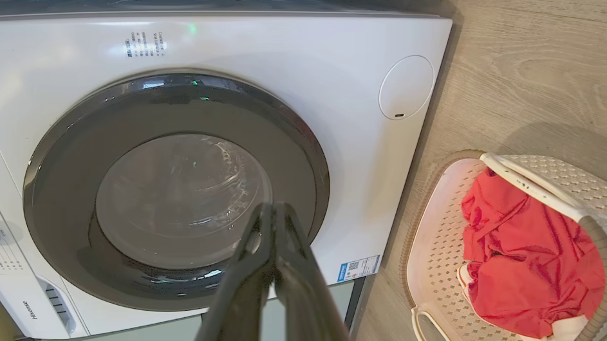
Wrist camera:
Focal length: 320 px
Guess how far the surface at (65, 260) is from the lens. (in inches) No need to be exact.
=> 19 inches
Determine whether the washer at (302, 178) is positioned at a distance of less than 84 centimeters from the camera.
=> Yes
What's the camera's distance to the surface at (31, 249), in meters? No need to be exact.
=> 0.48 meters
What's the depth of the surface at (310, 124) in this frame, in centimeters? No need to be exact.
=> 54 centimeters
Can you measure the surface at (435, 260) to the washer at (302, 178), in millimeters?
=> 255 millimeters
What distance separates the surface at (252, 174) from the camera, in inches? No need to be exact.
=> 22 inches
